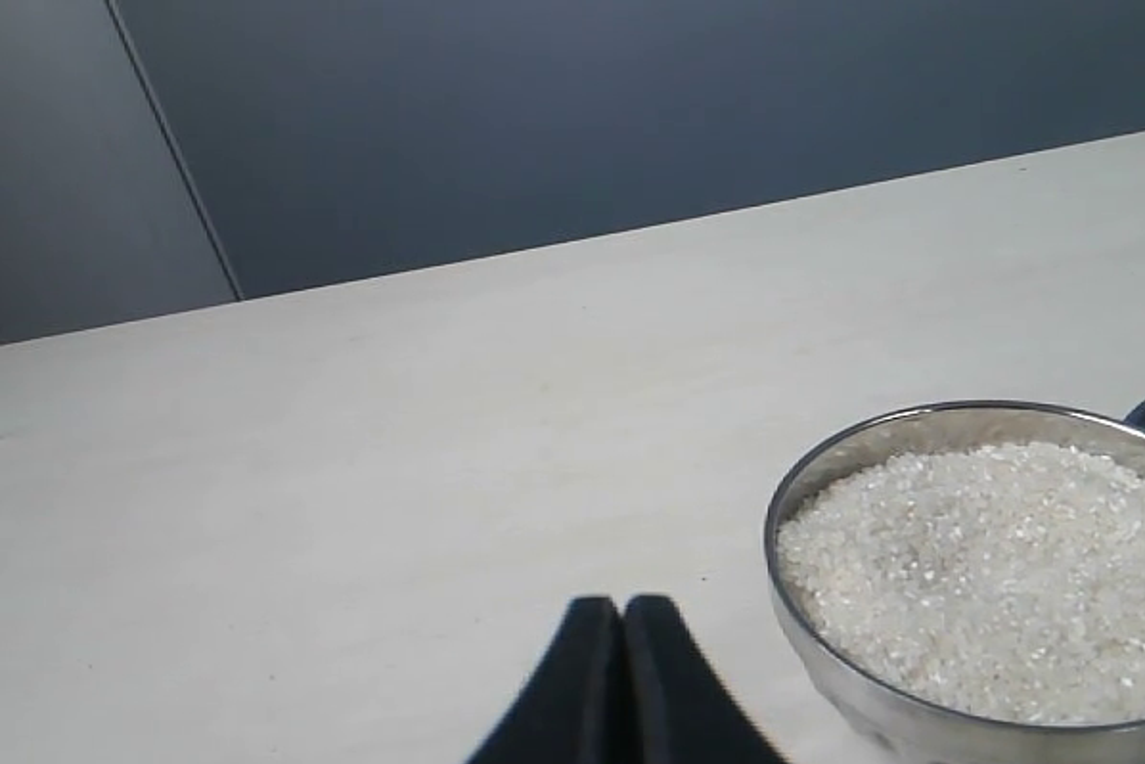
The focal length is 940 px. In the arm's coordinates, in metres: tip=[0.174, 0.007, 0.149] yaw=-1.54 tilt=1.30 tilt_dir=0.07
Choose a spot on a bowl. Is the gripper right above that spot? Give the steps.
Bowl: pixel (921, 738)
Going straight down, the gripper lands: below the picture
Error right in the picture ~ 0.062 m
Error up in the picture ~ 0.068 m
Picture right, in the arm's axes = (cos(yaw), sin(yaw)) = (cos(-1.54), sin(-1.54)) = (0.031, -1.000)
Picture up, in the arm's axes = (-sin(yaw), cos(yaw)) = (1.000, 0.031)
Move = error right * picture right + error up * picture up = 0.062 * (0.031, -1.000) + 0.068 * (1.000, 0.031) = (0.070, -0.060) m
New position = tip + move = (0.174, 0.007) + (0.070, -0.060) = (0.244, -0.053) m
Length of the move = sqrt(0.070**2 + (-0.060)**2) = 0.092 m
Lined up (within 0.02 m)? 0.092 >= 0.02, so no
